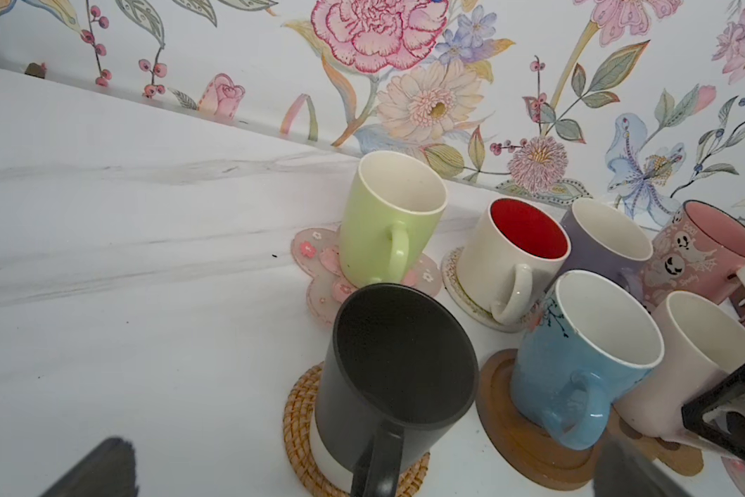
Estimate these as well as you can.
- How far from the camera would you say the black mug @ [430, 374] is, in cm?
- Depth: 31 centimeters.
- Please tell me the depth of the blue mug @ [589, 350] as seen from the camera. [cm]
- It's 32 centimeters away.
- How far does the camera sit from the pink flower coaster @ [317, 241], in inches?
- Its depth is about 19 inches.
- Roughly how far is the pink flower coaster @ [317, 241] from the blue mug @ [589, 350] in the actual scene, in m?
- About 0.26 meters, straight-line.
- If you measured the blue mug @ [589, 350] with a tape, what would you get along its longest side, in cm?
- It comes to about 12 centimeters.
